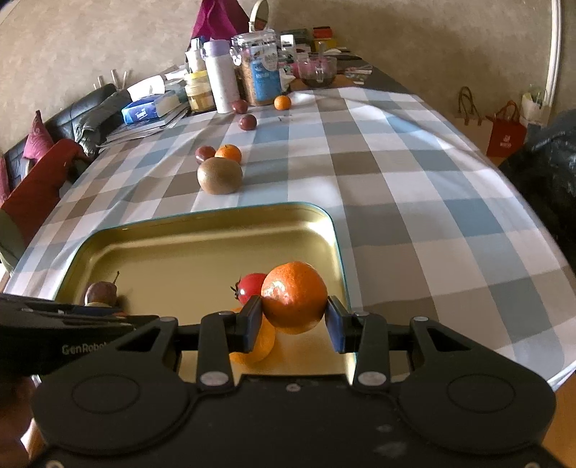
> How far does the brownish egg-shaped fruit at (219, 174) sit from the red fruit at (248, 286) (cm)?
about 17.6 cm
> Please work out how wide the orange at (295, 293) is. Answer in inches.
about 1.2 in
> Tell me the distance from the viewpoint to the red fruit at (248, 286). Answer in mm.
about 201 mm
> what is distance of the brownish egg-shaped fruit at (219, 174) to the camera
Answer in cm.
about 32.1 cm
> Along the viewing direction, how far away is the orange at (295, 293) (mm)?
about 121 mm
